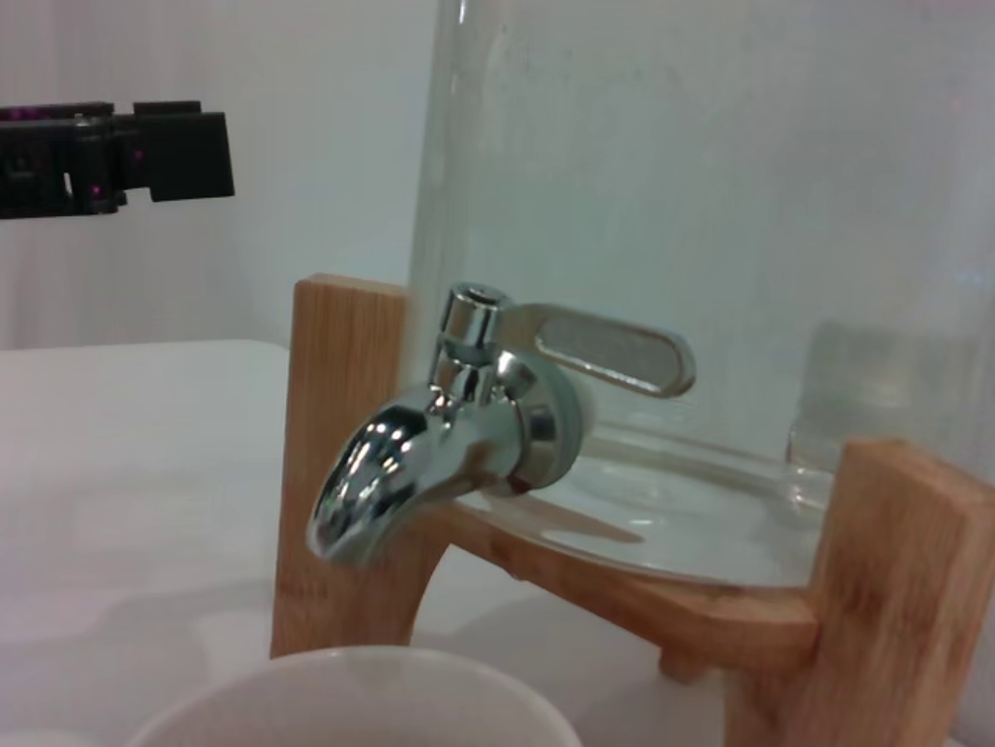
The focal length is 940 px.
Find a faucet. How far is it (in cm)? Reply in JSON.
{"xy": [499, 419], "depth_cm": 19.8}
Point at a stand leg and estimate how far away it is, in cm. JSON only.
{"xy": [904, 576], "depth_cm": 18.6}
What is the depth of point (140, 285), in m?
0.822
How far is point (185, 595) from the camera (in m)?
0.373
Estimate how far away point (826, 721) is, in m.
0.206
